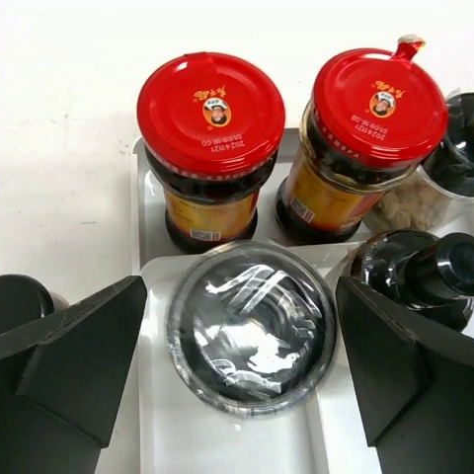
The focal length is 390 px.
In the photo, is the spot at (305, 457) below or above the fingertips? Below.
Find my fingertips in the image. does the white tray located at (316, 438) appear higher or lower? Lower.
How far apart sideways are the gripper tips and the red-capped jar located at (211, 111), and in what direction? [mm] Left by 13mm.
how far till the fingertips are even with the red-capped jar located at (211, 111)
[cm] 6.9cm.
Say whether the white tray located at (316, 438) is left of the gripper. Nope.
